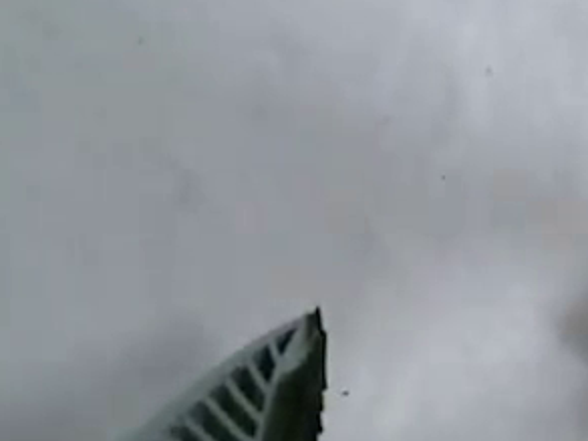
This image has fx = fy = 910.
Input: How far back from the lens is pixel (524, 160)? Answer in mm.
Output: 142 mm from the camera.
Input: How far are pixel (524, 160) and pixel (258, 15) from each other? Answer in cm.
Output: Roughly 4.9 cm in a straight line.
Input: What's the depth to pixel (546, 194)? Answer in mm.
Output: The camera is 142 mm from pixel (546, 194).
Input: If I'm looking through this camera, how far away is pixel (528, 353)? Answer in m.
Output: Pixel (528, 353) sits about 0.144 m away.
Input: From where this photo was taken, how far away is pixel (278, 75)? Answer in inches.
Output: 5.9 in, roughly.
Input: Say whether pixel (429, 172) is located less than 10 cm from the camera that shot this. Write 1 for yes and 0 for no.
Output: 0
